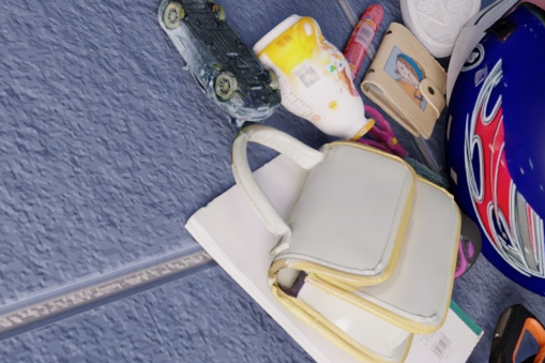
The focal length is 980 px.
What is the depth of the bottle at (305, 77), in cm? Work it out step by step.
Endpoints: (289, 16), (354, 138)
Actual size ≈ 11.0 cm
Apparent size = √((354 − 289)² + (138 − 16)²) = 138 px
Distance = focal length × actual size ÷ apparent size = 980 × 11.0 ÷ 138 = 78.1 cm
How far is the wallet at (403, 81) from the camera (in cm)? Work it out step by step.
Endpoints: (392, 22), (427, 139)
Actual size ≈ 11.6 cm
Apparent size = √((427 − 392)² + (139 − 22)²) = 122 px
Distance = focal length × actual size ÷ apparent size = 980 × 11.6 ÷ 122 = 93.2 cm
